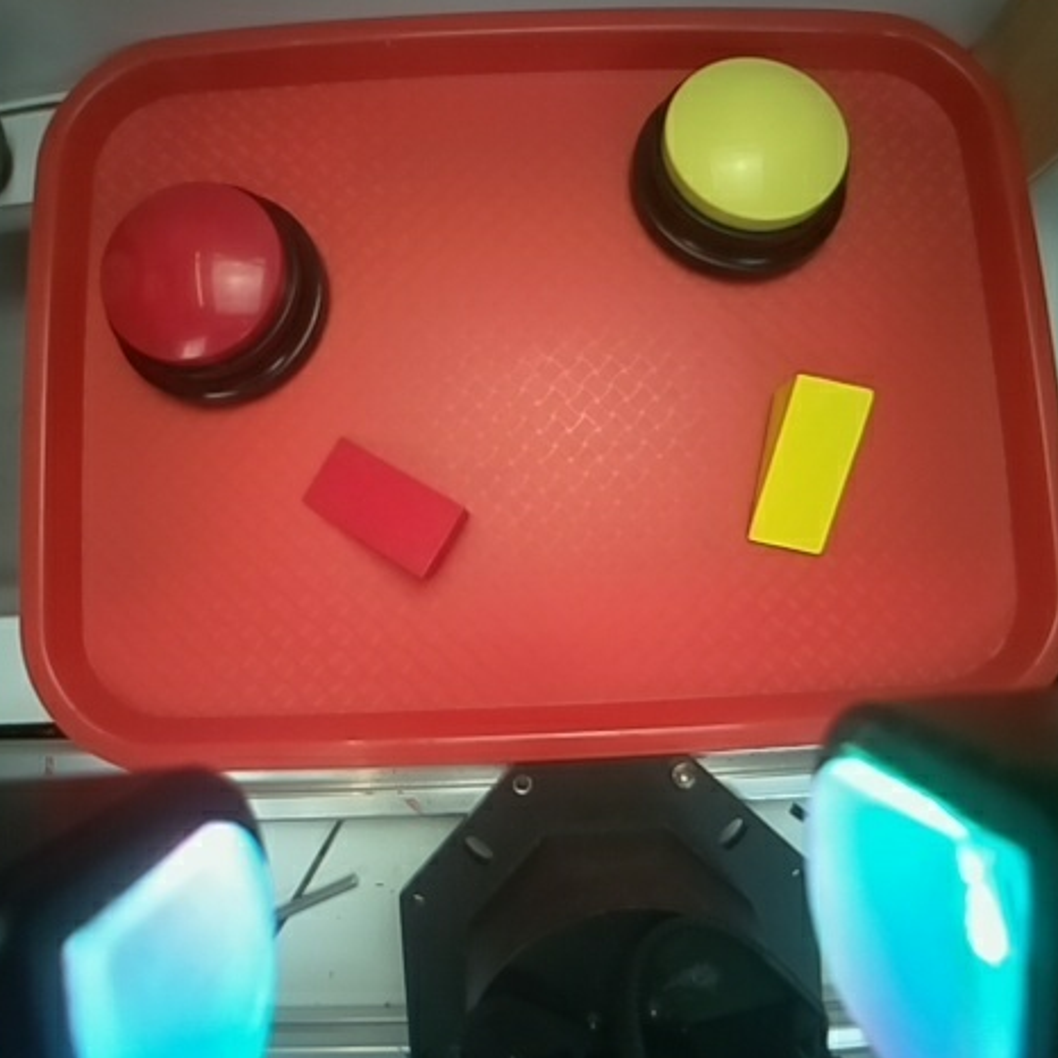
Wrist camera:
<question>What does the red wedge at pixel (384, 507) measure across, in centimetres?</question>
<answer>3.4 centimetres</answer>
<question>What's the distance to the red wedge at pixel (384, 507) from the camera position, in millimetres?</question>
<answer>312 millimetres</answer>
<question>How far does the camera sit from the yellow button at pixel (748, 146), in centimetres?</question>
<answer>30.5 centimetres</answer>
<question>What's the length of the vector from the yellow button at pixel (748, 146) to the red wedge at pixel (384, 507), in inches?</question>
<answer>8.4 inches</answer>
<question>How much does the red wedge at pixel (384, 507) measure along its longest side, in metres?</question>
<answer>0.065 metres</answer>
